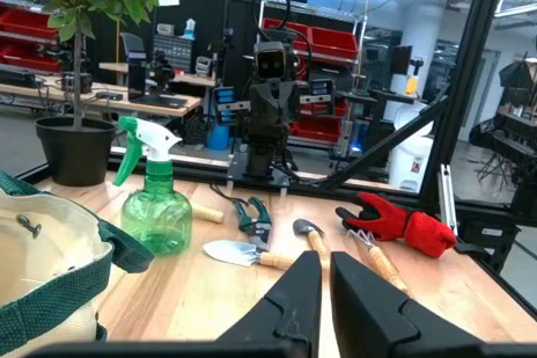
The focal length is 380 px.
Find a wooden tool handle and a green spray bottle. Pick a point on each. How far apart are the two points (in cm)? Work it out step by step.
Wooden tool handle: at (272, 260), depth ≈ 48.3 cm
Green spray bottle: at (156, 209), depth ≈ 45.3 cm
Difference in the image plane ≈ 15.3 cm
Depth difference = 48.3 − 45.3 = 3.0 cm
Distance = √(difference in the image plane² + depth difference²) = √(15.3² + 3.0²) = 15.6 cm
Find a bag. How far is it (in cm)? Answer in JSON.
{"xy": [20, 250], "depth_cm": 25.9}
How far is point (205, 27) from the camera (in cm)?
460.6
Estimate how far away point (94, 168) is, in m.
0.64
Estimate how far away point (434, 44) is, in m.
4.41
